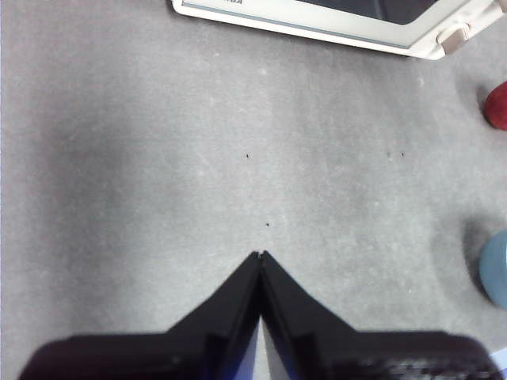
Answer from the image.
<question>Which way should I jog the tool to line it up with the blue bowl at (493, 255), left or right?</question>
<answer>right</answer>
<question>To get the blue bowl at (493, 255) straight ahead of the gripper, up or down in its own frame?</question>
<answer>down</answer>
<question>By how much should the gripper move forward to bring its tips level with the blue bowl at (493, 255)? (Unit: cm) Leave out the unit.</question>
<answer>26</answer>
